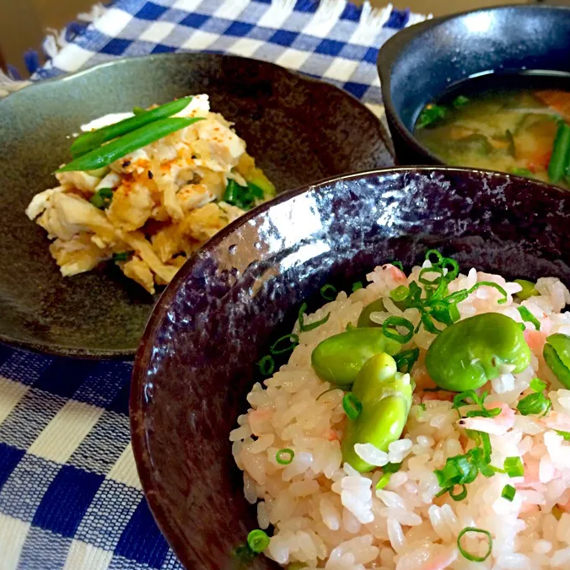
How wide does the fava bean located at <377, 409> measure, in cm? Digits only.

1.3

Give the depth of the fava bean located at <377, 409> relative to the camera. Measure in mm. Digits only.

204

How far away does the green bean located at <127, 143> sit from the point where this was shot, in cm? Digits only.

29.6

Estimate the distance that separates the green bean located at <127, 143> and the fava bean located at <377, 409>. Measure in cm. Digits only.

14.2

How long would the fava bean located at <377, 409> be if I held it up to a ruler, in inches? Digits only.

1.0

